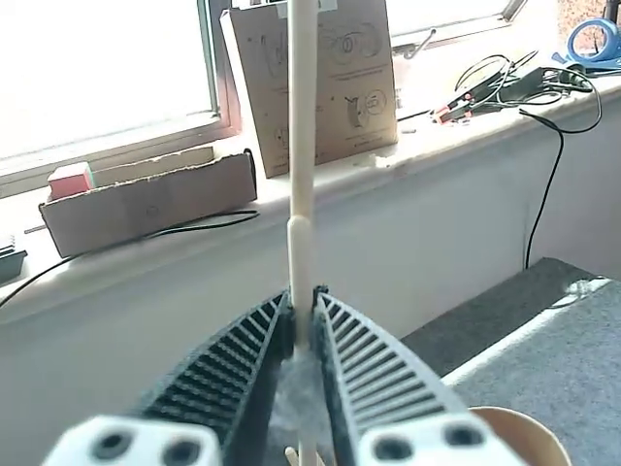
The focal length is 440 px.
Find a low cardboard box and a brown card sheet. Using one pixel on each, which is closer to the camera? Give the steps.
Low cardboard box: pixel (147, 199), depth ≈ 38.5 cm
Brown card sheet: pixel (330, 87), depth ≈ 49.9 cm
Comparison: 38.5 < 49.9
Closer: low cardboard box
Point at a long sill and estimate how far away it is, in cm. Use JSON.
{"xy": [466, 120], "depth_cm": 61.3}
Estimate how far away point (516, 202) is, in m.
0.67
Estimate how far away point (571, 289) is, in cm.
65.5
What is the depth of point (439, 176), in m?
0.58
